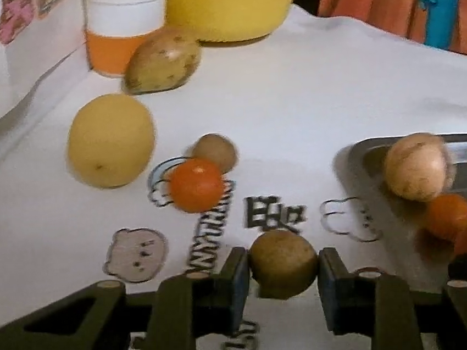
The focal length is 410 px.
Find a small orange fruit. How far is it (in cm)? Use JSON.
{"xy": [447, 216], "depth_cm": 23.0}
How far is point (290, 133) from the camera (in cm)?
32.2
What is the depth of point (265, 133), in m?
0.32
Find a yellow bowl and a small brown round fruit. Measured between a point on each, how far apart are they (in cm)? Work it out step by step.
Yellow bowl: pixel (233, 1), depth ≈ 39.2 cm
Small brown round fruit: pixel (283, 264), depth ≈ 14.4 cm
Gap across the image ≈ 20.6 cm
Depth gap = 39.2 − 14.4 = 24.8 cm
Distance = √(gap across the image² + depth gap²) = √(20.6² + 24.8²) = 32.2 cm
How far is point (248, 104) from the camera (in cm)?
35.1
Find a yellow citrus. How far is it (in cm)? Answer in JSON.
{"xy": [112, 148], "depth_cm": 21.8}
